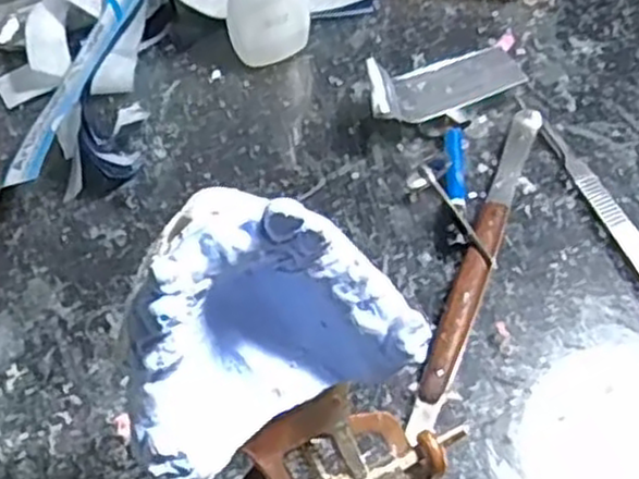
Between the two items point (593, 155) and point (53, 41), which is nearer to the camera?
point (593, 155)

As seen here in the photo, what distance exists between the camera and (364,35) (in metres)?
0.368

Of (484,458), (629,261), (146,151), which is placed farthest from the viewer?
(146,151)

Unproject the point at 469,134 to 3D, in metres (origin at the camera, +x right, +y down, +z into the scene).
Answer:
(0.062, -0.044, 0.337)

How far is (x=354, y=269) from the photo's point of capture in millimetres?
178

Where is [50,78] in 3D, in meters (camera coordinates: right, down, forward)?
(-0.113, -0.067, 0.347)

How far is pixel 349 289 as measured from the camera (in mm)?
180

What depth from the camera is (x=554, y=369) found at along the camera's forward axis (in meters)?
0.283

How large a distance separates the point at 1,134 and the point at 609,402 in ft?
0.861

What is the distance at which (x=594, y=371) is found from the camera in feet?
0.919

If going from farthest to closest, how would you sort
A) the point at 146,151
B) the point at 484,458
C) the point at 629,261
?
the point at 146,151, the point at 629,261, the point at 484,458

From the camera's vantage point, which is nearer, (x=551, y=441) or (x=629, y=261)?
(x=551, y=441)

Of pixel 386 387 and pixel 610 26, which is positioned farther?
pixel 610 26

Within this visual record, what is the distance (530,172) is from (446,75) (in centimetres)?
5.4

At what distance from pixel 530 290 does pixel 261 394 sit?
14.5 centimetres

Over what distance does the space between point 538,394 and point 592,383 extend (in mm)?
19

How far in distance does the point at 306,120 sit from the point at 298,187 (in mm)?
35

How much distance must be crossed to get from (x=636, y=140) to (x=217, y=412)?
0.747 ft

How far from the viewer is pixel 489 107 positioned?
34.4 centimetres

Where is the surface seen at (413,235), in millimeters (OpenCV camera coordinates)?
(36, -1, 315)

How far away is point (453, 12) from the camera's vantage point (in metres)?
0.373

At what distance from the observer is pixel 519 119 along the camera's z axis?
33.6 cm

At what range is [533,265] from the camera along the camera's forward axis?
30.5 centimetres
